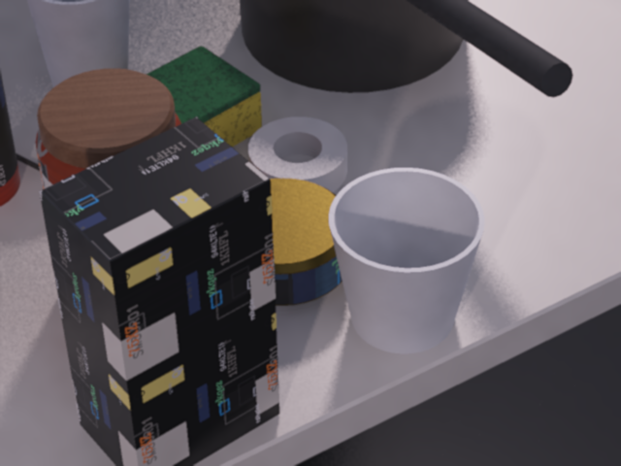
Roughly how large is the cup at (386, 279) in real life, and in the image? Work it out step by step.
True size ≈ 10.5 cm
Opposite edges: (367, 342), (422, 170)
Size in pixels = √((422 − 367)² + (342 − 170)²) = 181 px
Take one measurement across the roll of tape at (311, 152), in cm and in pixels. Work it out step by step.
True size ≈ 6.6 cm
Opposite edges: (250, 139), (346, 160)
Size in pixels = √((346 − 250)² + (160 − 139)²) = 98 px
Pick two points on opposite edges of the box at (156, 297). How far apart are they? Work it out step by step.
True size ≈ 11.0 cm
Opposite edges: (61, 314), (273, 277)
Size in pixels = √((273 − 61)² + (314 − 277)²) = 215 px
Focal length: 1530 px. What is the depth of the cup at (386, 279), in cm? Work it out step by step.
Distance from the camera = focal length × true size / size in pixels = 1530 × 10.5 / 181 = 88.8 cm
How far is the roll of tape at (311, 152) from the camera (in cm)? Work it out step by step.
Distance from the camera = focal length × true size / size in pixels = 1530 × 6.6 / 98 = 103.0 cm
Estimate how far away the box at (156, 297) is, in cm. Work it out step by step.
Distance from the camera = focal length × true size / size in pixels = 1530 × 11.0 / 215 = 78.3 cm
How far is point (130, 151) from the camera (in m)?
0.75
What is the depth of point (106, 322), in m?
0.74
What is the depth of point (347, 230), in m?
0.88
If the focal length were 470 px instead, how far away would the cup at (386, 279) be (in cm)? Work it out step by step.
Distance from the camera = focal length × true size / size in pixels = 470 × 10.5 / 181 = 27.3 cm
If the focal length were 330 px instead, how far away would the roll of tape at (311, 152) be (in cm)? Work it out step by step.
Distance from the camera = focal length × true size / size in pixels = 330 × 6.6 / 98 = 22.2 cm
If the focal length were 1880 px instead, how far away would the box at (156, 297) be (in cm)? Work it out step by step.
Distance from the camera = focal length × true size / size in pixels = 1880 × 11.0 / 215 = 96.2 cm
